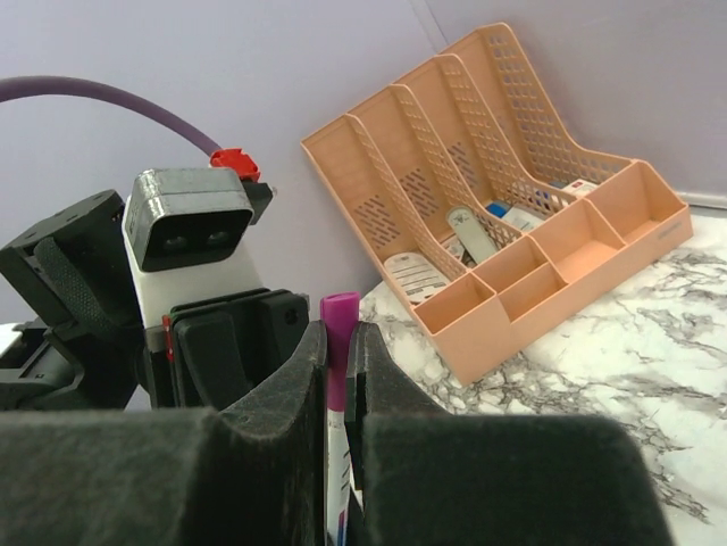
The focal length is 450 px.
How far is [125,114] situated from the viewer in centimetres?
59.7

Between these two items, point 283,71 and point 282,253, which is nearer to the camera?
point 283,71

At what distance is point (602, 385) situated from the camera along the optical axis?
0.43 meters

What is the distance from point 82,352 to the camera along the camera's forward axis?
0.839 feet

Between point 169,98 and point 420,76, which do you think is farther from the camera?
point 420,76

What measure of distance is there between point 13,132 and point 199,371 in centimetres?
57.3

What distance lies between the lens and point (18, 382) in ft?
0.82

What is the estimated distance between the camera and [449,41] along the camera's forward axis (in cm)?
74.7

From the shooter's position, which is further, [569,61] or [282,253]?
[282,253]

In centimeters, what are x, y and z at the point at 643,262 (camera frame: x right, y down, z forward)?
(32.0, -1.5, 51.1)

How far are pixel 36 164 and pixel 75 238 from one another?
0.47 m

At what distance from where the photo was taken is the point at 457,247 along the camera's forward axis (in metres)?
0.71

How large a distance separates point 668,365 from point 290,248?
0.54m

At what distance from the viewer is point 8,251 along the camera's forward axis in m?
0.23

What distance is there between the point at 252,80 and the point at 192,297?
0.55 m

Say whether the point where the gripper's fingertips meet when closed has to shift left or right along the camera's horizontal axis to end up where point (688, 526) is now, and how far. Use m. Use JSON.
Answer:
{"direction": "right", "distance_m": 0.237}

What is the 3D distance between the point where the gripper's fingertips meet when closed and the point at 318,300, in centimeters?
64.3

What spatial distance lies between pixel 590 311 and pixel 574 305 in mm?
19

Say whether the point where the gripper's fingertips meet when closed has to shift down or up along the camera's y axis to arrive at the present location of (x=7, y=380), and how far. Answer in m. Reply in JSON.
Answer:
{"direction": "down", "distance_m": 0.042}

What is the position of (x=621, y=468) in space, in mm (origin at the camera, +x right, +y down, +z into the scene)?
(19, 14, 32)

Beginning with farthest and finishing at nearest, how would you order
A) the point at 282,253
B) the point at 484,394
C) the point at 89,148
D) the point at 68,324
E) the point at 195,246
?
1. the point at 282,253
2. the point at 89,148
3. the point at 484,394
4. the point at 68,324
5. the point at 195,246

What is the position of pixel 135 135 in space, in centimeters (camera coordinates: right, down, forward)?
(-31.5, -19.0, 60.8)

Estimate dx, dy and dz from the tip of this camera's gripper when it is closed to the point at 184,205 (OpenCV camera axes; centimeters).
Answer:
(-6.1, -4.4, 1.7)

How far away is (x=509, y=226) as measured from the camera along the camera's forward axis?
0.56 meters

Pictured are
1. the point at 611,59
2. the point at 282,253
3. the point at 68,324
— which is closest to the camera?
the point at 68,324

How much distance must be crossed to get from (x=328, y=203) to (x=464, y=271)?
29.0 cm

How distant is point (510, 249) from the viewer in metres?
0.53
